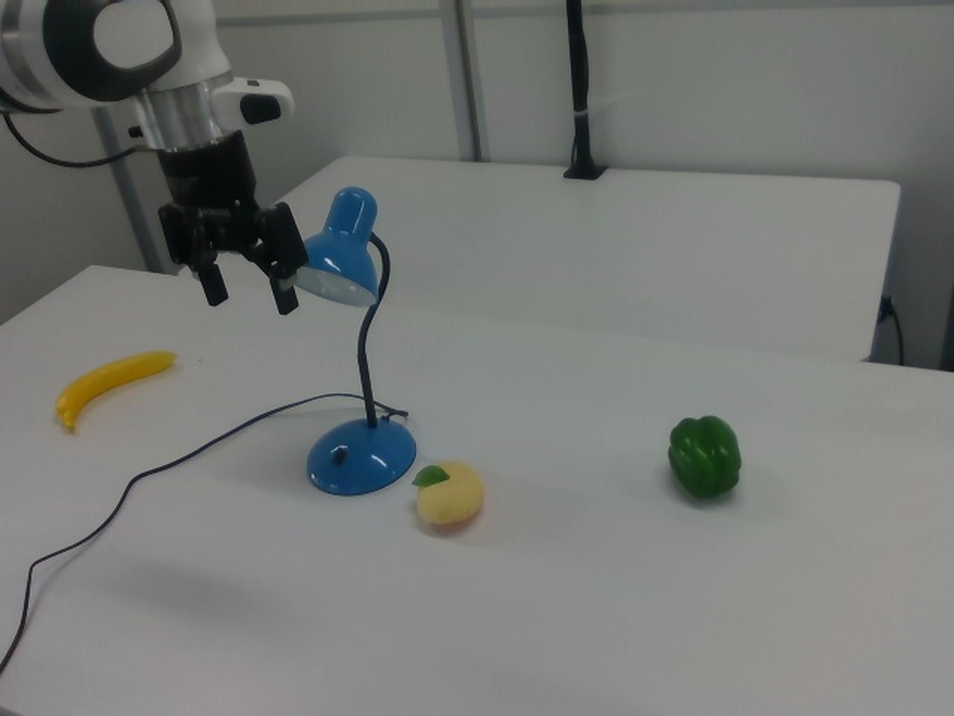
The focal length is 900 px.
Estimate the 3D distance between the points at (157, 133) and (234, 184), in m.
0.074
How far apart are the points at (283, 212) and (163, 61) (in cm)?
16.1
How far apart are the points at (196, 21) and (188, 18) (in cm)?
0.7
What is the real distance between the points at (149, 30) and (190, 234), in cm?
23.9
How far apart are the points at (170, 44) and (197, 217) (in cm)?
18.0
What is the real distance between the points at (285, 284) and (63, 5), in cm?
28.9
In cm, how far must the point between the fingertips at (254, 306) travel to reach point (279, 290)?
5.6
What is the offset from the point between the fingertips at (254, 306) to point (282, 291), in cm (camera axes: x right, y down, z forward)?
3.6, -1.1, -4.2
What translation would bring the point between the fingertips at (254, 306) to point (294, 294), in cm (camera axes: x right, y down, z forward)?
4.6, -0.9, -3.5
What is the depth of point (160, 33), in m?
0.679
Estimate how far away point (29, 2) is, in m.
0.632
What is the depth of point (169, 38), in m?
0.688
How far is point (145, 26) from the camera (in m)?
0.667
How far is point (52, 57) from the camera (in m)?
0.631
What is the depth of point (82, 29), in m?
0.631
